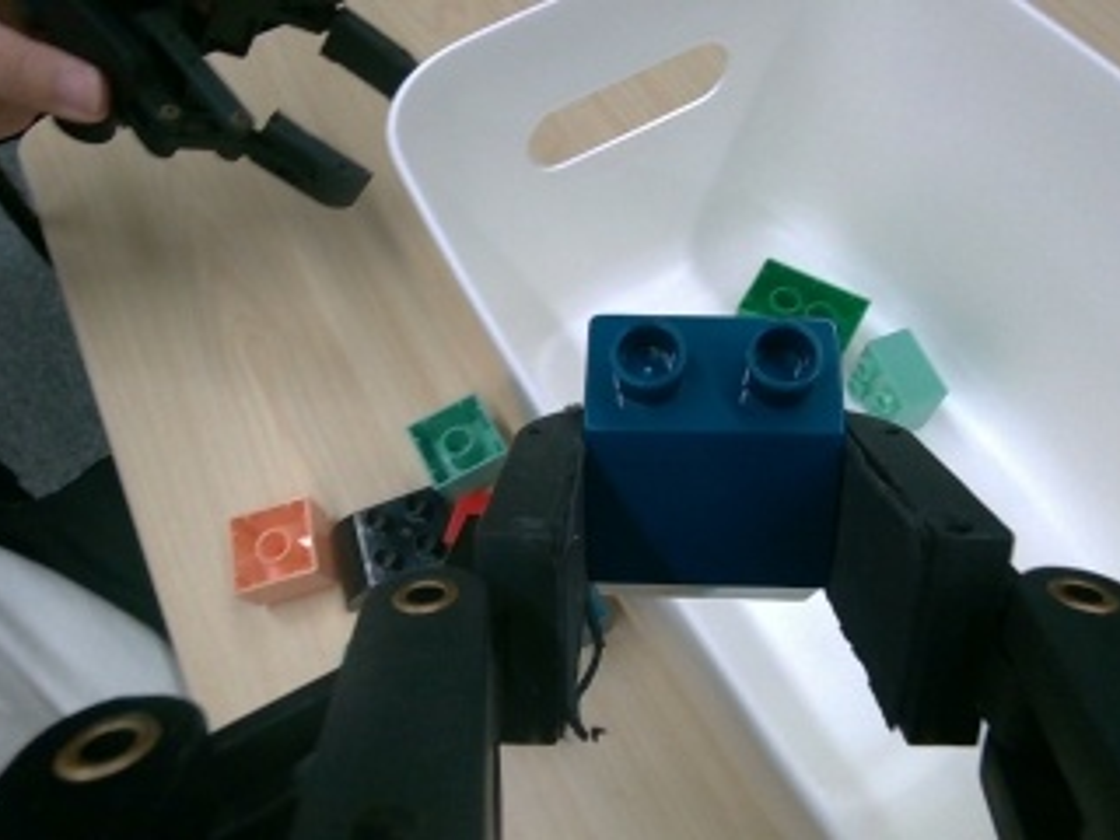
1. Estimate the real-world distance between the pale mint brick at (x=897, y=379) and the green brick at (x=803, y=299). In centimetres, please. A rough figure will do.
6 cm
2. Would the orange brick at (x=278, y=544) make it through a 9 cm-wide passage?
yes
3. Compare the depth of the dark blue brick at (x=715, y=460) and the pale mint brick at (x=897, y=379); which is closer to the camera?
the dark blue brick
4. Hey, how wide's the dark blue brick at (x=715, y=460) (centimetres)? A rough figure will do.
3 cm
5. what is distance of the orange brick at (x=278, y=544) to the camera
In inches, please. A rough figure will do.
12 in
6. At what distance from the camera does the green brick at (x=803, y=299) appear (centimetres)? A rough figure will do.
33 cm
